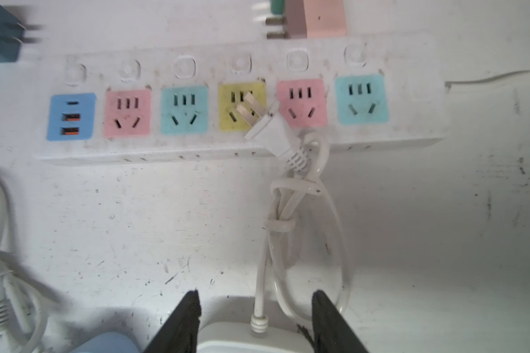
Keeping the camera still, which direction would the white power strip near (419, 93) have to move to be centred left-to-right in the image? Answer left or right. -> left
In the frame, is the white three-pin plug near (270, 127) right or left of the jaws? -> right
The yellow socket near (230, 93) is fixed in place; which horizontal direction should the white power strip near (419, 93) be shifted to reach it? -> left
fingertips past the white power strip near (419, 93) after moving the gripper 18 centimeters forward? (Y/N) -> Y.
